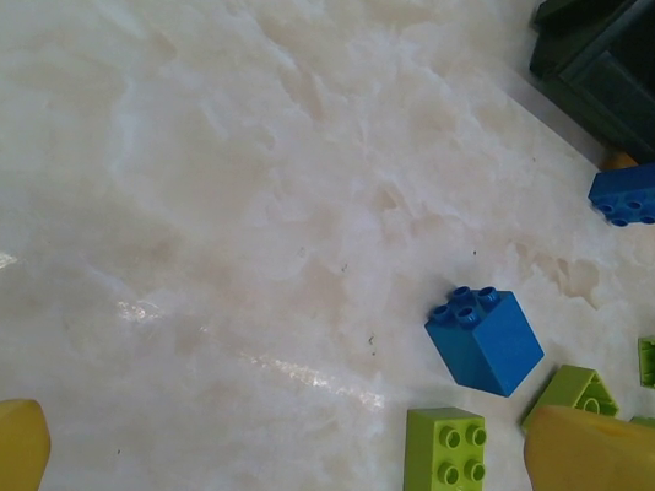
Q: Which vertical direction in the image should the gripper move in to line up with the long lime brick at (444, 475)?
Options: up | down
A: down
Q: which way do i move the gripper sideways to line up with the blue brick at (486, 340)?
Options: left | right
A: right
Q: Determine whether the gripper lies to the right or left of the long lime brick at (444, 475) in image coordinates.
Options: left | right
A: left
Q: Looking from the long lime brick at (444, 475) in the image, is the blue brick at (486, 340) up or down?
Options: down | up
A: up
